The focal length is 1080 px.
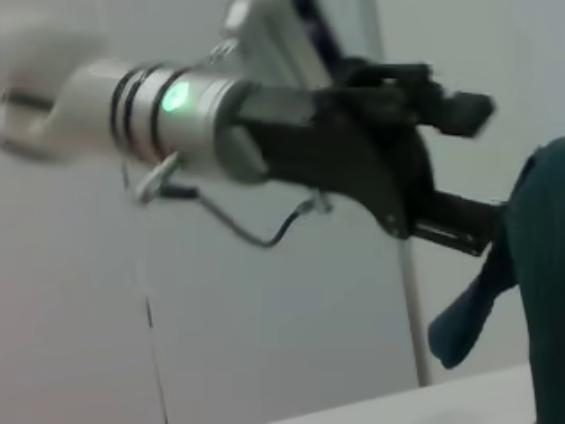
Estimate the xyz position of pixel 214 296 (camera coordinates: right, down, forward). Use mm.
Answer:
(-94, 119, 1535)

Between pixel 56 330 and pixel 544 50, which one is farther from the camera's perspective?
pixel 56 330

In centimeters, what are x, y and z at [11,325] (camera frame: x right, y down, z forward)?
(-36.0, 15.1, 150.4)

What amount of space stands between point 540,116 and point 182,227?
0.612 metres

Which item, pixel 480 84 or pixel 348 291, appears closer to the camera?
pixel 480 84

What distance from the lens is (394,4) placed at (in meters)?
1.418

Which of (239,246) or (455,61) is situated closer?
(455,61)

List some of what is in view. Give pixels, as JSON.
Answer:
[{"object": "strap", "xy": [469, 312]}]

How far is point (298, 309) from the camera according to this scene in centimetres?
155.1

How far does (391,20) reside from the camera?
144.3cm

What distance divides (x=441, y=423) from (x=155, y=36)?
915 mm

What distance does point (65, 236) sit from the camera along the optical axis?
1505 mm

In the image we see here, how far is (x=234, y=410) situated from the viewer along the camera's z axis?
154.9cm

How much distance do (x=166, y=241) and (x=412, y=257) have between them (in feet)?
1.145

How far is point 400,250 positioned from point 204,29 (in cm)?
42.1

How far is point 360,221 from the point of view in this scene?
155.3 cm

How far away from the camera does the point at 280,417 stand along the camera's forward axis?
5.110 feet

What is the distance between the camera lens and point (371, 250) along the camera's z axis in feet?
5.113
